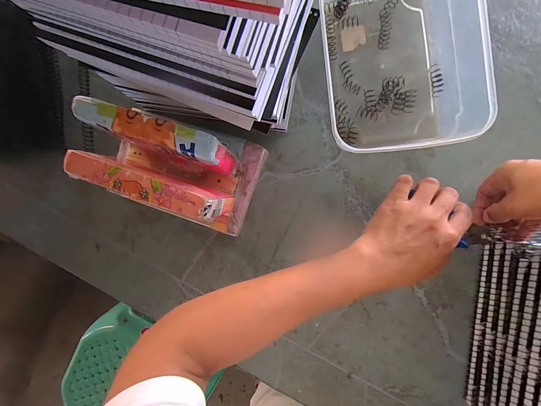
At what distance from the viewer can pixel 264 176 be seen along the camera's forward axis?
13.65 inches

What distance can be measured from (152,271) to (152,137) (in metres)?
0.206

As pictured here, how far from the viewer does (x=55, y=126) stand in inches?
15.00

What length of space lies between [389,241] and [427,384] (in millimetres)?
217

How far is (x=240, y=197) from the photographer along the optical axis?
32.5cm

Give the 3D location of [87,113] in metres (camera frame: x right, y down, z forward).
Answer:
(-0.179, -0.087, 0.253)

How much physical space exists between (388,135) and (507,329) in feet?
0.812

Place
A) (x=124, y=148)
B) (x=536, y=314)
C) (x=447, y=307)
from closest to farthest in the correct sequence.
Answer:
(x=536, y=314) → (x=447, y=307) → (x=124, y=148)

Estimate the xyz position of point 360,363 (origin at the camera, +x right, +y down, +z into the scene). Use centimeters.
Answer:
(11.3, 20.2, 32.7)

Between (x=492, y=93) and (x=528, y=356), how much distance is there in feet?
0.839

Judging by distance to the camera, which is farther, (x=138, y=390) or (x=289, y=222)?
(x=289, y=222)

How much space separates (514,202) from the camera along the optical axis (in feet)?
0.808

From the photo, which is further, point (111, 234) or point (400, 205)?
point (111, 234)

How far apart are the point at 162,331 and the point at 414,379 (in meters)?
0.307

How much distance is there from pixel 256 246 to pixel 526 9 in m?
0.444

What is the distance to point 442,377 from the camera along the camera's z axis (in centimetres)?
31.7

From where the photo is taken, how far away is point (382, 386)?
0.322 metres

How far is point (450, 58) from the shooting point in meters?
0.299

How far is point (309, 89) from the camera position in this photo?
1.126 ft

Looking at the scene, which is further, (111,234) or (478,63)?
(111,234)

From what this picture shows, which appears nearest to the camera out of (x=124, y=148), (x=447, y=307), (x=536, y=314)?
(x=536, y=314)

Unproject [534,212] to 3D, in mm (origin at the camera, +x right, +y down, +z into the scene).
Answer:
(239, 8, 235)

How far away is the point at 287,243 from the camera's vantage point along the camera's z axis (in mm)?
340
